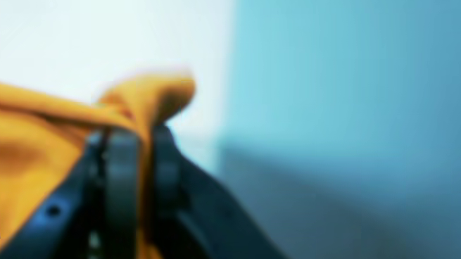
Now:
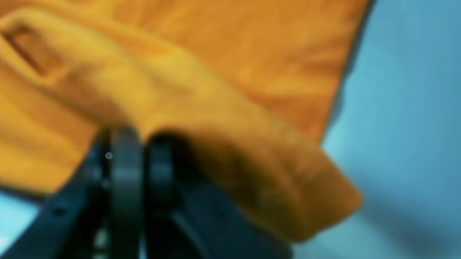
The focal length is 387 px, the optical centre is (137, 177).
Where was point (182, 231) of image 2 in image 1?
on the gripper
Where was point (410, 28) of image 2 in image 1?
out of view
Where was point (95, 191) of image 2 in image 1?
on the gripper
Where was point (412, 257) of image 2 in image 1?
out of view
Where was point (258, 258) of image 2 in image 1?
on the gripper
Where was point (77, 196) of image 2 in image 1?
on the gripper
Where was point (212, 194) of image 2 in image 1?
on the gripper
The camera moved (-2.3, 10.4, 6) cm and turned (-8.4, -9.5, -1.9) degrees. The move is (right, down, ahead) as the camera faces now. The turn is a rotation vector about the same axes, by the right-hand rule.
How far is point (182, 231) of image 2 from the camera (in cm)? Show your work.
In image 1: it moves with the camera, so can't triangulate
Estimated depth: about 8.1 cm
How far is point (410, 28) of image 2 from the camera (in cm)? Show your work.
In image 1: out of view, so can't triangulate
Estimated depth: about 14.9 cm
